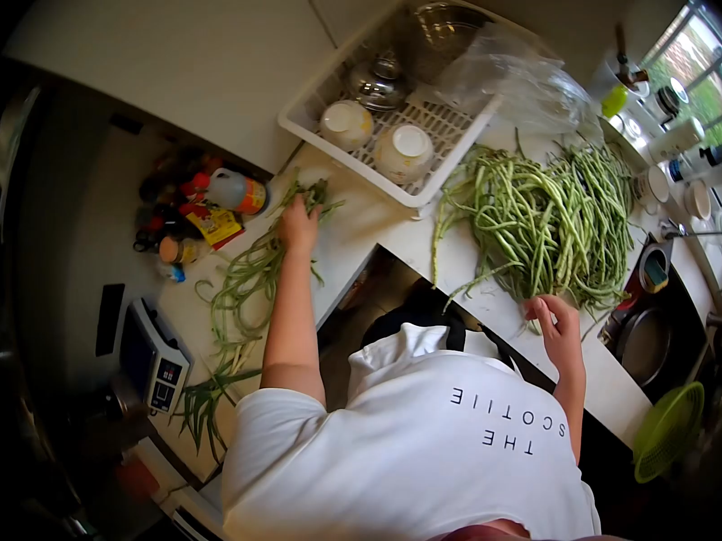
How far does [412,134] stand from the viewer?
0.423 meters

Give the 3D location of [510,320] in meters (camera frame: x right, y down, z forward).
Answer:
(0.311, 0.106, 0.509)

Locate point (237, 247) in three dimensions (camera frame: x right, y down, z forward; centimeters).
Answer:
(-32.6, -5.9, 68.0)

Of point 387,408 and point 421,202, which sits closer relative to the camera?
point 387,408

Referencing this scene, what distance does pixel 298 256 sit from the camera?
1.599 feet

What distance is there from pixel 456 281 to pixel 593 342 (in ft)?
1.242

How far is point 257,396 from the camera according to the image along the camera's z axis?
276 mm

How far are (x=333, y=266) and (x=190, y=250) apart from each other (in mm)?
437

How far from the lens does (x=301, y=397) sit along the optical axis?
0.292 metres

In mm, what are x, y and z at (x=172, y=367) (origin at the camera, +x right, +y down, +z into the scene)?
(-604, 311, 692)

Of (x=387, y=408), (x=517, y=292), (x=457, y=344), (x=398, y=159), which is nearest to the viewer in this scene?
(x=387, y=408)

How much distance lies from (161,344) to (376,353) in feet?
2.297

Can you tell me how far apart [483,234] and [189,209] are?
0.696 meters

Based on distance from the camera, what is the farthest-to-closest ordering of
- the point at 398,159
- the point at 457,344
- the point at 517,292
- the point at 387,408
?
the point at 517,292 > the point at 398,159 > the point at 457,344 > the point at 387,408

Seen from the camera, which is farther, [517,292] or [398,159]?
[517,292]

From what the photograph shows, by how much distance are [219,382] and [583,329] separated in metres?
0.975

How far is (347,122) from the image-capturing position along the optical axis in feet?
1.582

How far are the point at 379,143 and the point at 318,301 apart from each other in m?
0.360

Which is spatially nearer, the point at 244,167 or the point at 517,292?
the point at 517,292

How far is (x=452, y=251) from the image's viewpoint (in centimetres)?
55.0

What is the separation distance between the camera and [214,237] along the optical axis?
0.677 metres

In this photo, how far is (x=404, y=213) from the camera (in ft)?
1.892

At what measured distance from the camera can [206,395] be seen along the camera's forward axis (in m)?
0.727
